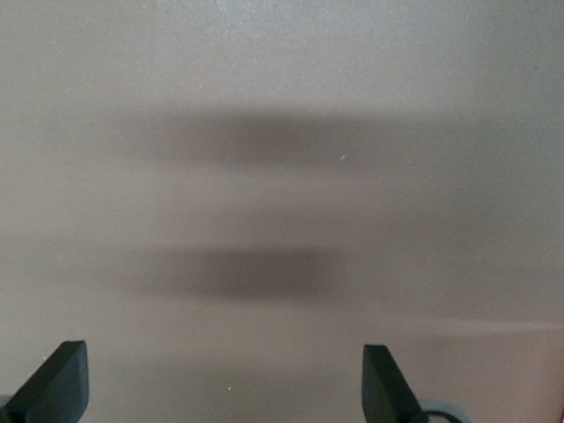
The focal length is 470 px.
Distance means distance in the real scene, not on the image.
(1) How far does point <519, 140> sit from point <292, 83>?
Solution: 13.0cm
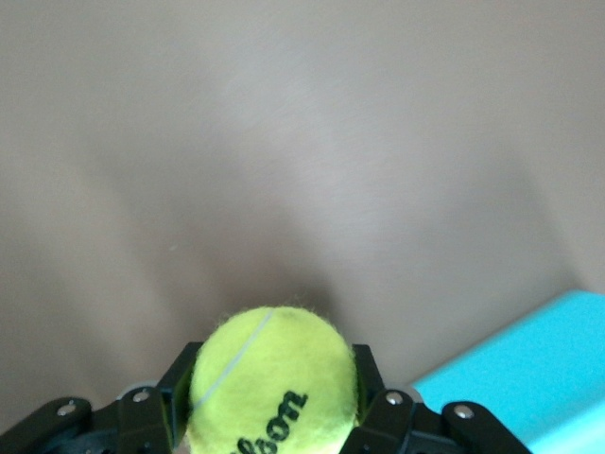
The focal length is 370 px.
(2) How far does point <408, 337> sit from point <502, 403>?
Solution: 6.9cm
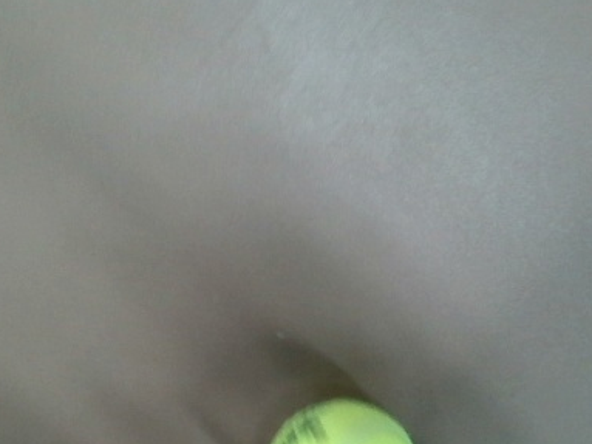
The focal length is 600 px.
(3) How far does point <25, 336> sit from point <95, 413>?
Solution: 5.0cm
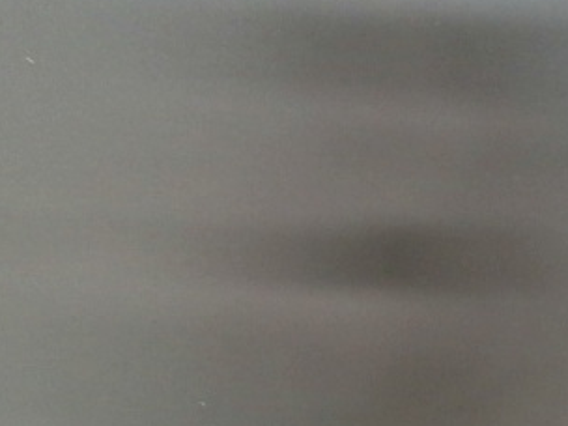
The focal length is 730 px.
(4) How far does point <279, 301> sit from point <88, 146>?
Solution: 11.8cm
